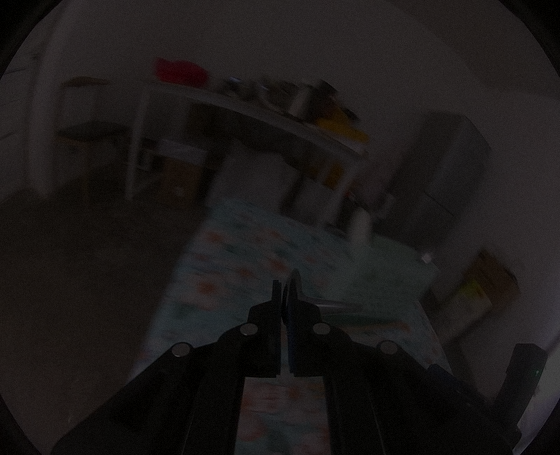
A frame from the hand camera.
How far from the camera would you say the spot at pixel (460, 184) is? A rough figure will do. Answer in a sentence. It's roughly 5 ft from the lens.
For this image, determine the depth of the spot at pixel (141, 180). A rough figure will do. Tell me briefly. Approximately 4 ft.
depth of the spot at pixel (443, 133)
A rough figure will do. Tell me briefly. Close to 5 ft.
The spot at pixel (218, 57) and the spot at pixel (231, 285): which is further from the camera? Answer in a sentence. My answer is the spot at pixel (218, 57).
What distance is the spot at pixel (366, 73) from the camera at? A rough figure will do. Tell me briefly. 5 ft.
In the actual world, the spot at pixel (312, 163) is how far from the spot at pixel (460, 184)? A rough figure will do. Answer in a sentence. I get 5 ft.
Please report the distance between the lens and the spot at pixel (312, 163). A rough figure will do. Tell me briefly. Roughly 6 ft from the viewpoint.
